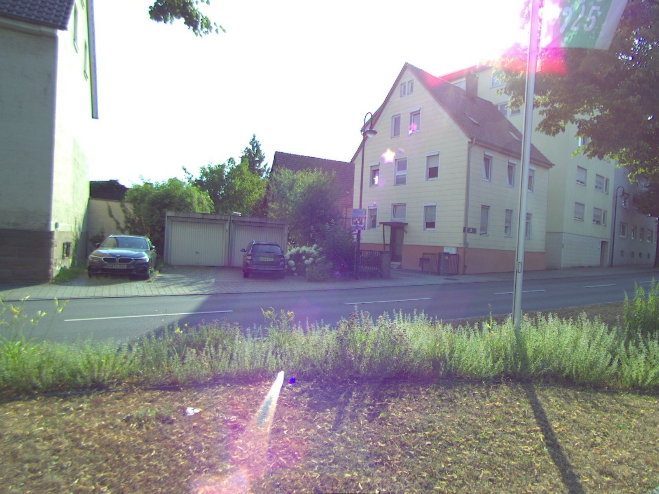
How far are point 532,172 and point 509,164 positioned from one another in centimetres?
246

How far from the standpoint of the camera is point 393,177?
25726mm

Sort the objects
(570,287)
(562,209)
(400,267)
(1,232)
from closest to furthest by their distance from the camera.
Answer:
(1,232)
(570,287)
(400,267)
(562,209)

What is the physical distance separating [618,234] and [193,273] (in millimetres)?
38953

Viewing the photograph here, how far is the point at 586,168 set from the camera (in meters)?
31.3

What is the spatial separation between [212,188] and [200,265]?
22.2 meters

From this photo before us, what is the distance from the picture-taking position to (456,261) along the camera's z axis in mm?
21511

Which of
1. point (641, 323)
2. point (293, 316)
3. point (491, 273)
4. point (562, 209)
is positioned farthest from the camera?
point (562, 209)

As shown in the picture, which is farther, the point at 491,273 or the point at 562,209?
the point at 562,209

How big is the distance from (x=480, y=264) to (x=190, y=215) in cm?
1574

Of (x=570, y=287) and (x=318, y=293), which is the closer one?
(x=318, y=293)

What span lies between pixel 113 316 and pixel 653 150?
1089 cm

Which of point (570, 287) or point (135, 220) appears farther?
point (135, 220)

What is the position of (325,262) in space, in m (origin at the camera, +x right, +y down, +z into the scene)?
(-0.17, 0.63, 16.69)

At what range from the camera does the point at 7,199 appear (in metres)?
11.9

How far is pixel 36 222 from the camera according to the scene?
12156mm

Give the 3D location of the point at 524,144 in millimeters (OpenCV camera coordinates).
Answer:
(2455, -1242, 4999)

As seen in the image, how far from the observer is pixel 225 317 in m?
7.95

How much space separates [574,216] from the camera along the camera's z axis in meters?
30.4

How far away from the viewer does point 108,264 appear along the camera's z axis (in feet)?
44.4

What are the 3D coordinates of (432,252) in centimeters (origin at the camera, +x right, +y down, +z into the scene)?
(589, 32, 2281)

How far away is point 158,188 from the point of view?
21736 mm

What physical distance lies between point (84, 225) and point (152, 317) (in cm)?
1565
